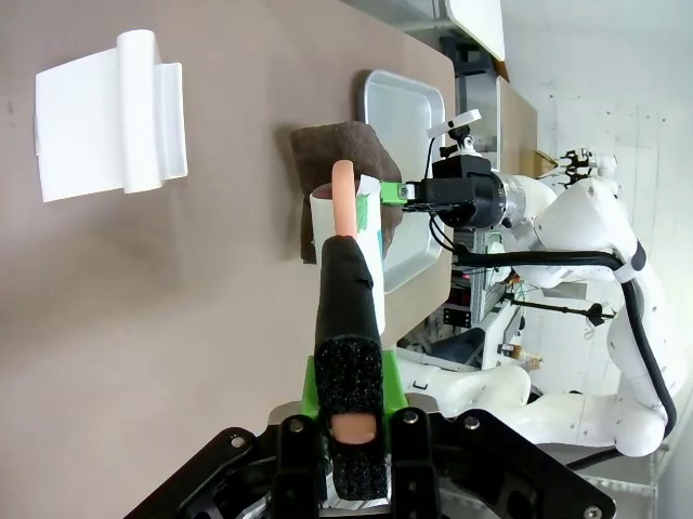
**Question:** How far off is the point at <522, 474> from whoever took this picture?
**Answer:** 3.3 in

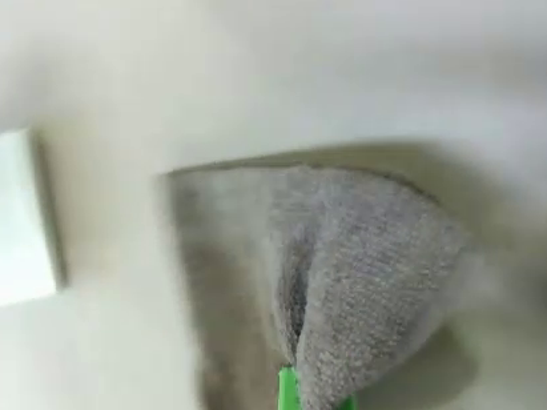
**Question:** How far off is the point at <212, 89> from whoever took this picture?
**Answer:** 8.2 in

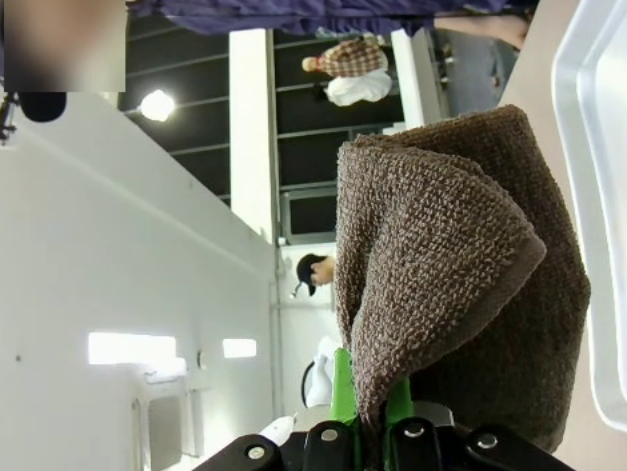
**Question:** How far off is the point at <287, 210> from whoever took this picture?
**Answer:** 269.9 in

